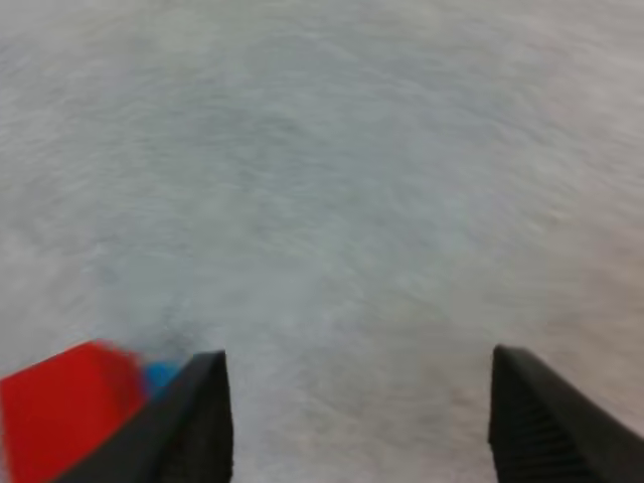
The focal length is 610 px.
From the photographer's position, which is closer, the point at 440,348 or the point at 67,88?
the point at 440,348

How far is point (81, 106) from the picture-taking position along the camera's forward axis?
0.33 m

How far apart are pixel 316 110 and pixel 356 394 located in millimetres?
143

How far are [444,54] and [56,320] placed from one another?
23.3 centimetres

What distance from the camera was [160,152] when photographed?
1.043 feet

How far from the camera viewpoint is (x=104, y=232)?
0.31 meters

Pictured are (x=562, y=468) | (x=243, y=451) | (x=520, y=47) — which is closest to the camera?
(x=562, y=468)

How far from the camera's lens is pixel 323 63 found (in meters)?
0.32

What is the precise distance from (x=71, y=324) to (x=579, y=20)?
11.59 inches

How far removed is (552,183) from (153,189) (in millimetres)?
197

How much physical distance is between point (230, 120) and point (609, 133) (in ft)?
0.61

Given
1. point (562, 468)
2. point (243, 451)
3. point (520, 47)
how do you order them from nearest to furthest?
1. point (562, 468)
2. point (243, 451)
3. point (520, 47)

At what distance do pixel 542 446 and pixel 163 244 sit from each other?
244 mm

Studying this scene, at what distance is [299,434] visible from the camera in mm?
269

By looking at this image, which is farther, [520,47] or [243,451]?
[520,47]

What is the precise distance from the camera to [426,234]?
0.29 metres

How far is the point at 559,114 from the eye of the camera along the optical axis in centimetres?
30.1

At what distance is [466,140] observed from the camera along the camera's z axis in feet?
0.99

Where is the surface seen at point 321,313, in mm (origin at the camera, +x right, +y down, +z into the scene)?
(-4, 29, 286)

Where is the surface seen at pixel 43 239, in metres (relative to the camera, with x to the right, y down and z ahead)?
(-0.144, -0.005, 0.312)

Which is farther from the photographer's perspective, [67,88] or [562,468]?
[67,88]

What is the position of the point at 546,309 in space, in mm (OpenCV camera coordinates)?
(97, 26, 275)

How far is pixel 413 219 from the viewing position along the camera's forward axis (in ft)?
0.96
